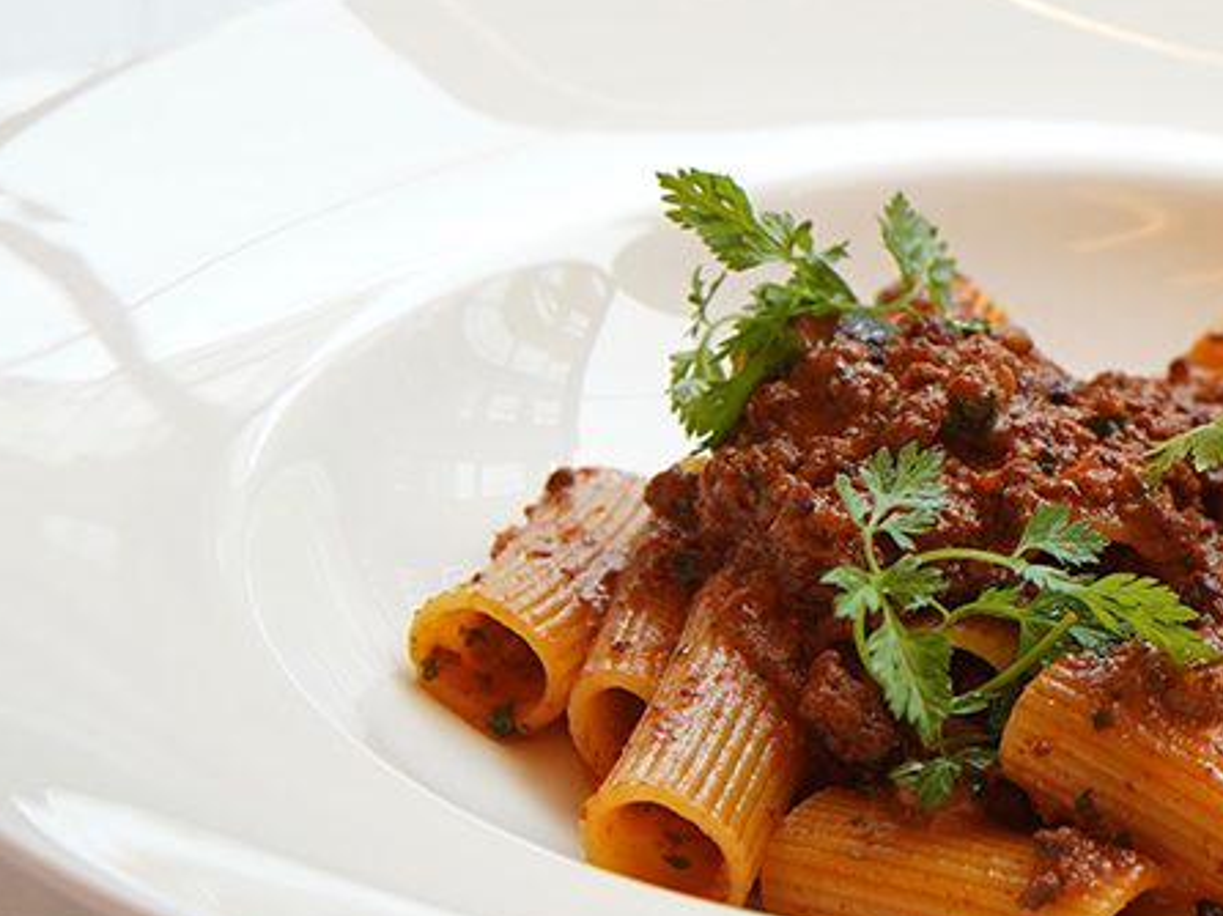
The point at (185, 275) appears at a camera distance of 662 mm.
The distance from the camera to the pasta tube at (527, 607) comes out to 622 mm.
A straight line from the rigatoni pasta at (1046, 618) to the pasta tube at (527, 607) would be 60 mm long.
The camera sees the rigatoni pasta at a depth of 608 mm.
